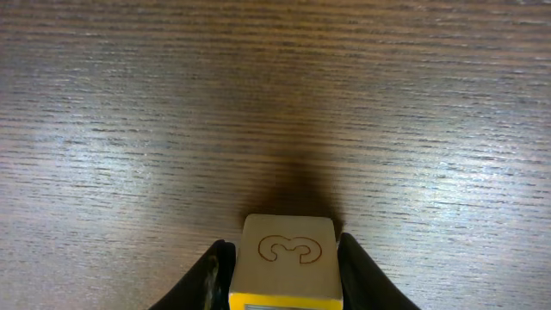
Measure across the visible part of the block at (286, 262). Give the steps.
Physical size ≈ 2.8 cm
Edge pixels: (236, 262), (337, 262)
Size in the image = 337 - 236 = 101 px
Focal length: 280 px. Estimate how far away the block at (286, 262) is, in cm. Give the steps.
Depth = focal length · physical size / size in the image = 280 · 2.8 / 101 = 7.8 cm
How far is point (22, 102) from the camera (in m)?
0.083
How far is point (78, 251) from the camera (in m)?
0.117
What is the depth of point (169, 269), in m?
0.117
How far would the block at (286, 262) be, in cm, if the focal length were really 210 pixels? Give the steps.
Depth = focal length · physical size / size in the image = 210 · 2.8 / 101 = 5.8 cm
